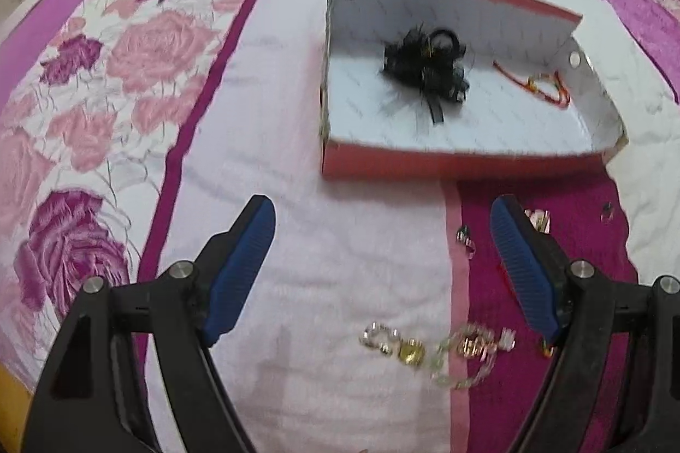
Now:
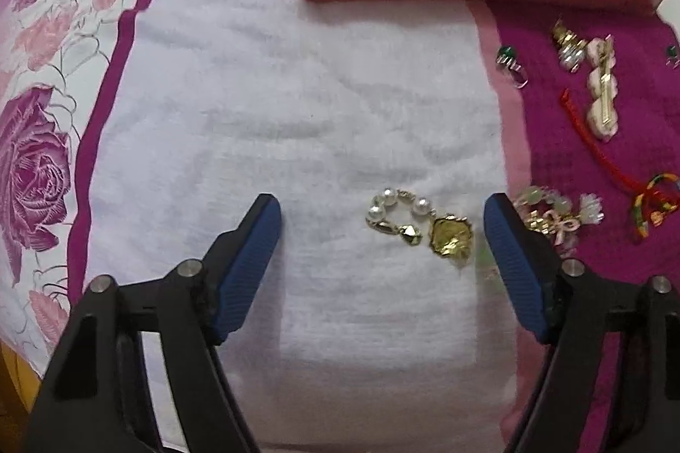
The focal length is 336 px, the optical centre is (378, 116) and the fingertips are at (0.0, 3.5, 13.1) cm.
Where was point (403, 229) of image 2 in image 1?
[381, 346]
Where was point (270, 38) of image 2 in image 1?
[297, 208]
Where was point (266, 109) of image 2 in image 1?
[296, 265]
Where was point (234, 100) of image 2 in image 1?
[273, 256]
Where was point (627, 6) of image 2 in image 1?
[575, 173]
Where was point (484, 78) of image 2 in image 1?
[445, 248]
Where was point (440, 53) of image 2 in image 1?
[416, 229]
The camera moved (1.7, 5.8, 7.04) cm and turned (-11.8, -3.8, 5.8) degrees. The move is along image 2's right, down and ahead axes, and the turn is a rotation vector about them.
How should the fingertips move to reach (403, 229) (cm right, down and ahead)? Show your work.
Same point in image 1: (381, 346)
Lens distortion: too large to triangulate
Depth ≈ 12.2 cm
Right of the camera ≈ 0.9 cm
Down from the camera ≈ 4.3 cm
From the fingertips = (right, down, depth) - fingertips = (0.9, 4.3, 12.2) - (0.0, 3.5, 13.1) = (0.9, 0.8, -0.9) cm
Between the fingers? yes
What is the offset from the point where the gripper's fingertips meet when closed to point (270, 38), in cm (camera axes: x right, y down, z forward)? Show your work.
Same point in image 1: (297, 208)
Lens distortion: too large to triangulate
Depth ≈ 15.5 cm
Right of the camera ≈ -5.3 cm
Down from the camera ≈ -3.8 cm
From the fingertips = (right, down, depth) - fingertips = (-5.3, -3.8, 15.5) - (0.0, 3.5, 13.1) = (-5.3, -7.3, 2.4) cm
Between the fingers? no
